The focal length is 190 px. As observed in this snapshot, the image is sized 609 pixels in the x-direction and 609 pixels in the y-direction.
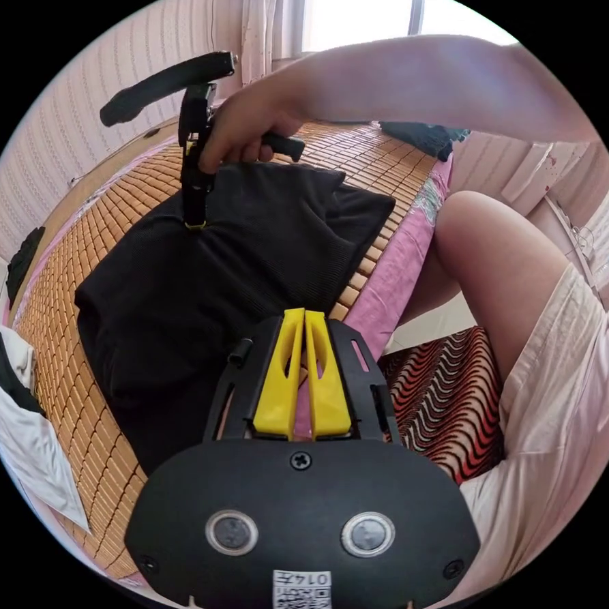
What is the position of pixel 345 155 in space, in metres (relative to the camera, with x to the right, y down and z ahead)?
(0.101, -0.378, 0.398)

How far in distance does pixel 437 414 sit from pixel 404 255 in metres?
0.241

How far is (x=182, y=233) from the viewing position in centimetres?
25.3

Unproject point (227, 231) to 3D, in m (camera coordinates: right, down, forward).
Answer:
(-0.108, -0.102, 0.247)

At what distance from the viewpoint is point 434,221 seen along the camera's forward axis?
1.126 feet

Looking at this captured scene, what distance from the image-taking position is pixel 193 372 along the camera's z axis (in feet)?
0.566

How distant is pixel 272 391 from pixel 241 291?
0.158 m

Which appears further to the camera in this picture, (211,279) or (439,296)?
(439,296)

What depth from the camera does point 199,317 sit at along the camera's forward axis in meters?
0.197

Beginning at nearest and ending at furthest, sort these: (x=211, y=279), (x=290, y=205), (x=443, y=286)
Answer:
(x=211, y=279), (x=290, y=205), (x=443, y=286)

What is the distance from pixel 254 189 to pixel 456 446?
48.1cm

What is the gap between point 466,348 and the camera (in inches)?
8.97

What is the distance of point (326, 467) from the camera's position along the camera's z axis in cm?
4.3

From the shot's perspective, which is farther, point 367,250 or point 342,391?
point 367,250

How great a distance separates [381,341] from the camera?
223 millimetres

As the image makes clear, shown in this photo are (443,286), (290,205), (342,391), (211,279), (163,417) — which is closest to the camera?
(342,391)

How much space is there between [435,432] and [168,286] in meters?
0.400

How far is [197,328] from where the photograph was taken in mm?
192

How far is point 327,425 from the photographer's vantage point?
0.060 meters

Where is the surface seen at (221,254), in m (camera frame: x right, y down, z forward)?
(-0.108, -0.065, 0.235)

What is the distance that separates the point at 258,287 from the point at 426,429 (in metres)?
0.296

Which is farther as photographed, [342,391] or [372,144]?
[372,144]

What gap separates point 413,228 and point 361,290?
7.55 inches
